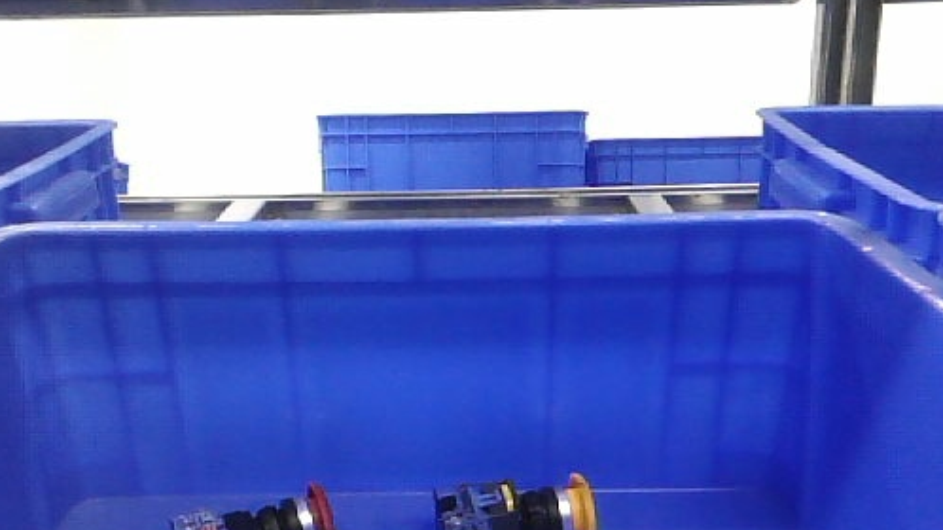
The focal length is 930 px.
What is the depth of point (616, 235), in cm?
47.1
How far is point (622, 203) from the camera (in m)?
1.144
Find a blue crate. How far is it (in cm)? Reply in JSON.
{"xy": [438, 148], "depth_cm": 150.9}
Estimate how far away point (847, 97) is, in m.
1.827
